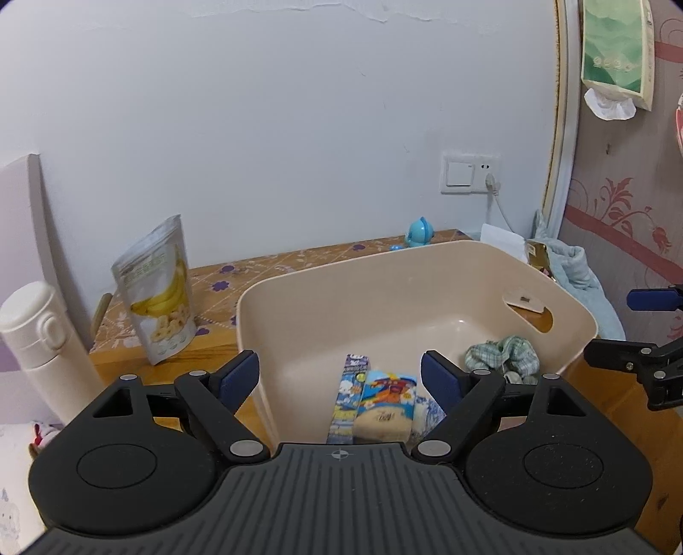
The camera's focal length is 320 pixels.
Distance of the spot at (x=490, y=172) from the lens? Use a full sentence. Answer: From where the picture was taken, the spot at (x=490, y=172) is about 660 millimeters away.
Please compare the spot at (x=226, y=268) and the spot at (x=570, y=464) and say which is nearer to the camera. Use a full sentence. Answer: Measured from the camera, the closer of the spot at (x=226, y=268) and the spot at (x=570, y=464) is the spot at (x=570, y=464).
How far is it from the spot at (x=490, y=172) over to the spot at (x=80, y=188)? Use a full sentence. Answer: The vector from the spot at (x=490, y=172) to the spot at (x=80, y=188) has a length of 851 millimeters.
